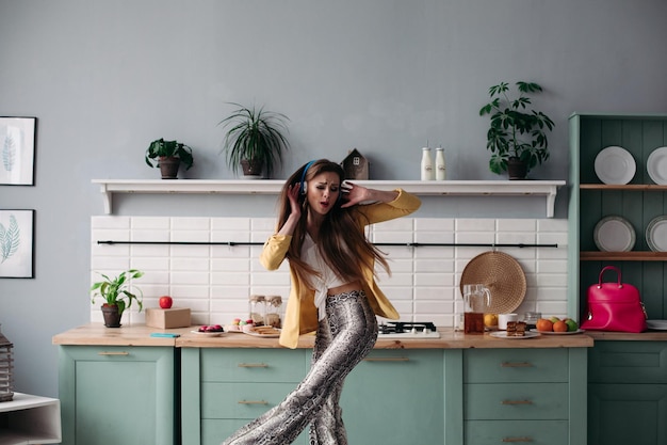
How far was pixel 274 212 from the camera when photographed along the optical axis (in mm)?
4680

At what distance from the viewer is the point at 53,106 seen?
15.4 feet

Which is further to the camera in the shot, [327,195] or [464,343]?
[464,343]

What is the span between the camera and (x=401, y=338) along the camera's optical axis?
4.04m

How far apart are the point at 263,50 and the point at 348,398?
6.88ft

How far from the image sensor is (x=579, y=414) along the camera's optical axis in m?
4.05

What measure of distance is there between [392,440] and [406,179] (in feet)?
4.94

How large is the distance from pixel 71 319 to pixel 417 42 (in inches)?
104

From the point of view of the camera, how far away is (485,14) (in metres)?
4.68

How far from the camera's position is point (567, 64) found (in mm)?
4680

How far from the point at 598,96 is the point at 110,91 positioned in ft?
9.57

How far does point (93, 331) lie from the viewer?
427cm

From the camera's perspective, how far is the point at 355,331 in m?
3.32

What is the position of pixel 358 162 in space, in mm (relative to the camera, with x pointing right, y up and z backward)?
(145, 346, -4547)

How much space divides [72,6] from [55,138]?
80 cm

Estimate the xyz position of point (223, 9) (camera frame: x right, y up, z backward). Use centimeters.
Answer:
(-66, 128, -470)

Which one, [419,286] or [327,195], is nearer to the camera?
[327,195]

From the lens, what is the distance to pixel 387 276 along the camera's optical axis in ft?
15.1

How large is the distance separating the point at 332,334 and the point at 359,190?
647 mm

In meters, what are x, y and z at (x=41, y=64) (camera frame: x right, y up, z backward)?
(-1.76, 0.95, -4.71)
